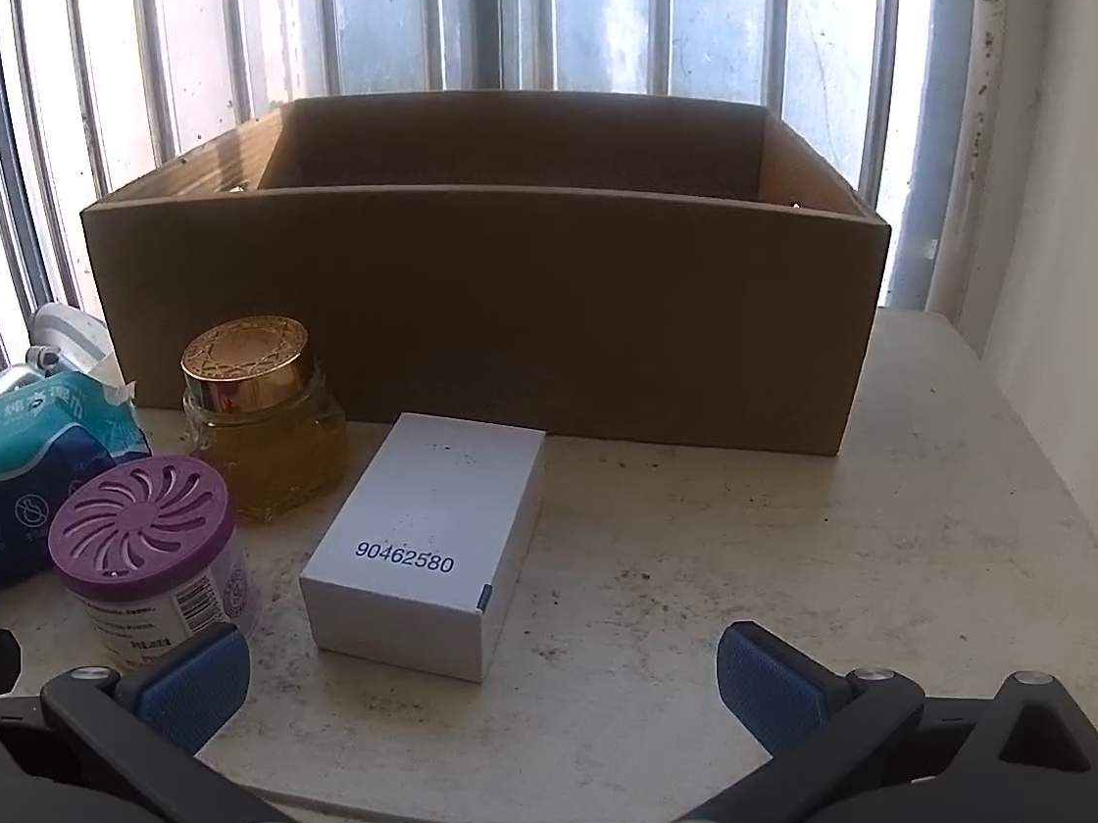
which way does the long brown cardboard box near (570, 265) need to move to get to the gold-lidded yellow jar? left or right?
A: right B: left

B

Measured against the purple-lidded air freshener, does the long brown cardboard box near (570, 265) sit left or right in the frame?
A: left B: right

B

is the gold-lidded yellow jar narrow enough for a gripper opening of 140 millimetres?
A: No B: Yes

B

To end up at the purple-lidded air freshener, should the white box near (412, 574) be nudged left or right?
A: right B: left

B

